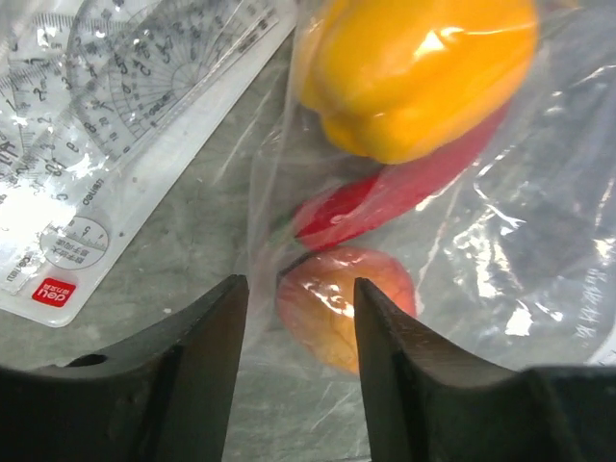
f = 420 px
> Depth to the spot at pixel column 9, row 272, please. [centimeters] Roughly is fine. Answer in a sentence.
The spot at pixel column 9, row 272 lies at roughly 17 cm from the camera.
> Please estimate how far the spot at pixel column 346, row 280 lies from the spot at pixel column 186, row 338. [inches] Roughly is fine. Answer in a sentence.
The distance of the spot at pixel column 346, row 280 from the spot at pixel column 186, row 338 is about 4 in.
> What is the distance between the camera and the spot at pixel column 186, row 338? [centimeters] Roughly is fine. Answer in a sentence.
Along the camera's viewing axis, the spot at pixel column 186, row 338 is 9 cm out.
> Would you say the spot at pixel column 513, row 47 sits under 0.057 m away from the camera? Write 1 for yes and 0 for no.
0
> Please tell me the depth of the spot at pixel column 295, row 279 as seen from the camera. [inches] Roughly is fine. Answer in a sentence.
From where the picture was taken, the spot at pixel column 295, row 279 is about 8 in away.
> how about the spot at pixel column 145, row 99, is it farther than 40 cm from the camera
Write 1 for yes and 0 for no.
0
